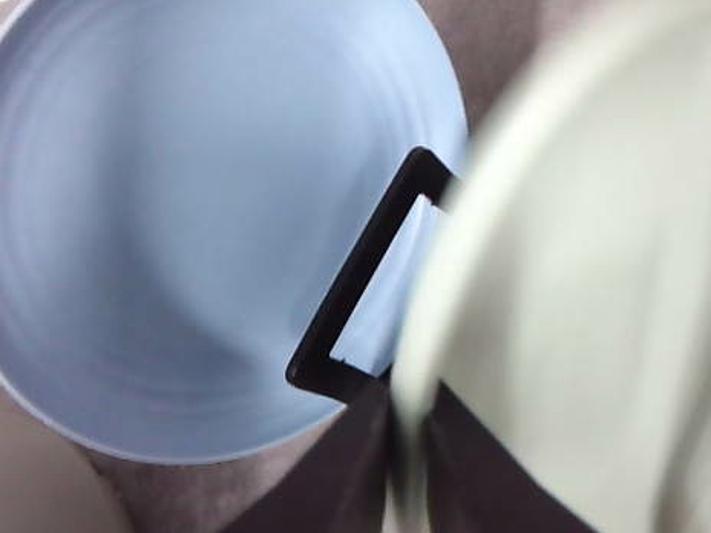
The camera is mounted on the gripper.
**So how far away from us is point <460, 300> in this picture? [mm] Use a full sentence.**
The z-distance from the camera to point <460, 300> is 126 mm.

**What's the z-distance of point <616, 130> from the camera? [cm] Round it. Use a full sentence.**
Point <616, 130> sits 14 cm from the camera.

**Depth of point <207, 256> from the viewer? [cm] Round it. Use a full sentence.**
The distance between the lens and point <207, 256> is 28 cm.

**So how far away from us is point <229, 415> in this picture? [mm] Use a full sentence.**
Point <229, 415> has a depth from the camera of 288 mm.

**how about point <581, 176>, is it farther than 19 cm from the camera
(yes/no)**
No.

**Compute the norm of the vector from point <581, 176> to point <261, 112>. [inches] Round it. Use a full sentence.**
Measured in 3D, the distance from point <581, 176> to point <261, 112> is 6 in.

